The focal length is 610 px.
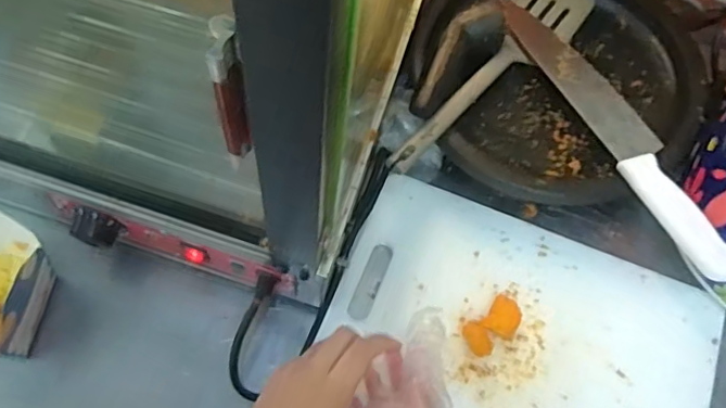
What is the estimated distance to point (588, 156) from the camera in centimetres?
64.5

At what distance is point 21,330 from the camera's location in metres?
0.51

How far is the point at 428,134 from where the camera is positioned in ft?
1.94

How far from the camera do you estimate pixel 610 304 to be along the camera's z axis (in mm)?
624

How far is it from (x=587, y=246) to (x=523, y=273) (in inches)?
2.99

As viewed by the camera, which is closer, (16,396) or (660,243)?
(16,396)

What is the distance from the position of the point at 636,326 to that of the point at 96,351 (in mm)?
524

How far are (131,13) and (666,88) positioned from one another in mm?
550

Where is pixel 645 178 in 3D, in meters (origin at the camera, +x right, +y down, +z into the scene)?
(0.259, -0.023, 0.599)

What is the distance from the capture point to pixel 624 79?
0.69 m

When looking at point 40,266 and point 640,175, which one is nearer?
point 40,266

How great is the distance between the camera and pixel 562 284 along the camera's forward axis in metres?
0.63

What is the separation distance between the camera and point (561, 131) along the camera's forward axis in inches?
26.01

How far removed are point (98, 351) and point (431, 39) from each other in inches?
18.58

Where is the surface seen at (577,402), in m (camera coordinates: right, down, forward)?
(0.194, 0.181, 0.580)

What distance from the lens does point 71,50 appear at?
544mm

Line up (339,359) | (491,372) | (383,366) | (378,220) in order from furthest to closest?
(378,220) → (491,372) → (383,366) → (339,359)

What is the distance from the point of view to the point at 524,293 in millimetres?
618

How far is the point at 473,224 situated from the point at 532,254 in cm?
6.4

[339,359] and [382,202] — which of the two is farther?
[382,202]

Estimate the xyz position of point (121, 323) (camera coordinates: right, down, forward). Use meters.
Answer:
(-0.241, 0.120, 0.583)

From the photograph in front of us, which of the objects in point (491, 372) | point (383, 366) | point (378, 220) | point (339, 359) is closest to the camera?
point (339, 359)

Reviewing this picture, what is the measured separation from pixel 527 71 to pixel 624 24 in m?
0.12
